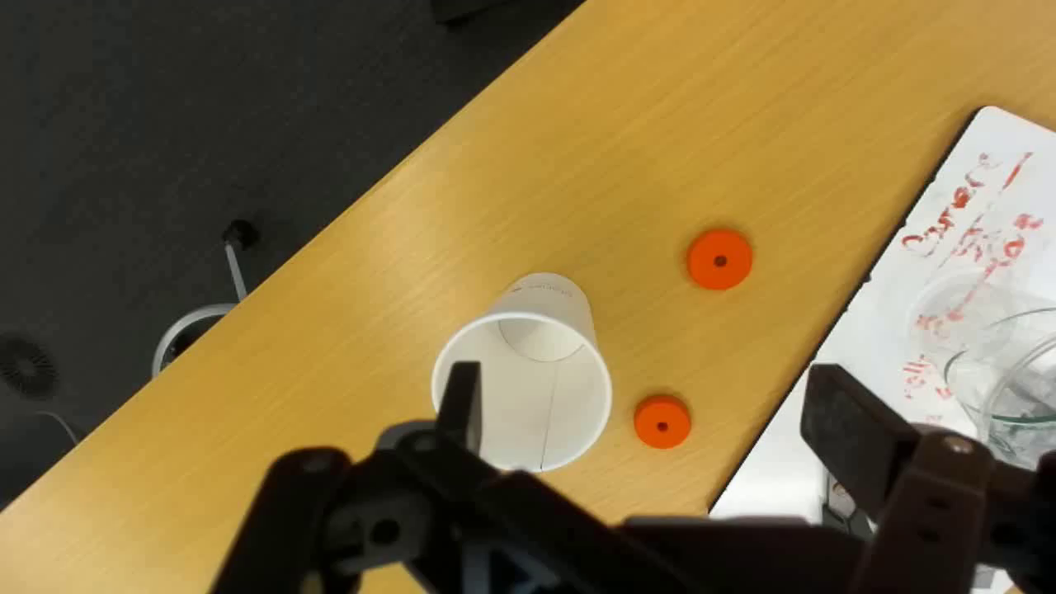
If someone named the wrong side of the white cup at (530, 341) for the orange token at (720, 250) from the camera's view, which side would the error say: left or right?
Left
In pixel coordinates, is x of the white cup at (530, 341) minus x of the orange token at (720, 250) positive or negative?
Negative
